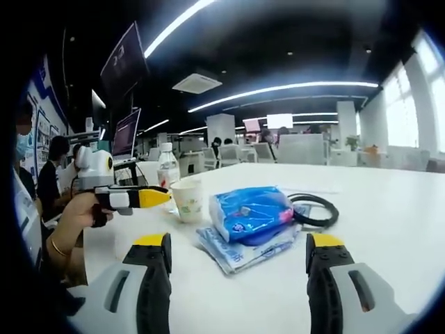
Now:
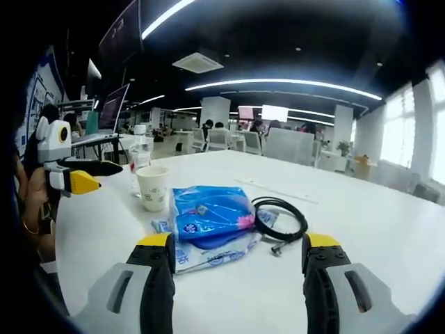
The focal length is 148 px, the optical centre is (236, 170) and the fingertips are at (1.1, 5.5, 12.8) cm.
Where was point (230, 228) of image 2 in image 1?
[274, 223]
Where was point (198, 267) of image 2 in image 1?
[254, 261]
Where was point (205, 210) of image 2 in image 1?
[248, 211]
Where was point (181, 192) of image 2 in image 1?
[224, 197]
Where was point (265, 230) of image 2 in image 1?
[304, 220]
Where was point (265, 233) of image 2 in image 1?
[304, 223]
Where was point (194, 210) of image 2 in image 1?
[238, 212]
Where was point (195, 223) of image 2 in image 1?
[241, 222]
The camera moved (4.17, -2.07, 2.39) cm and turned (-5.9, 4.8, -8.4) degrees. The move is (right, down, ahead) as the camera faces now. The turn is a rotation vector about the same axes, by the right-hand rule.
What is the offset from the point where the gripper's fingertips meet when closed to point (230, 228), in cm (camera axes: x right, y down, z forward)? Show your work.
Match in image 1: (274, 223)
Lens distortion: too large to triangulate
Estimated depth: about 22.3 cm
Right of the camera: about -0.9 cm
Down from the camera: about 9.4 cm
Offset = (right, down, depth) - fingertips = (-0.9, 9.4, 22.3) - (1.1, 5.5, 12.8) = (-2.0, 3.9, 9.5) cm
Would the fingertips close on that exact spot? no
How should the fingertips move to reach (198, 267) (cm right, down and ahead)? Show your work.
Match in image 1: (254, 261)
Lens distortion: too large to triangulate
Estimated depth: about 15.8 cm
Right of the camera: about -4.9 cm
Down from the camera: about 12.8 cm
Offset = (right, down, depth) - fingertips = (-4.9, 12.8, 15.8) - (1.1, 5.5, 12.8) = (-6.0, 7.3, 3.0) cm
Would the fingertips close on that exact spot? no
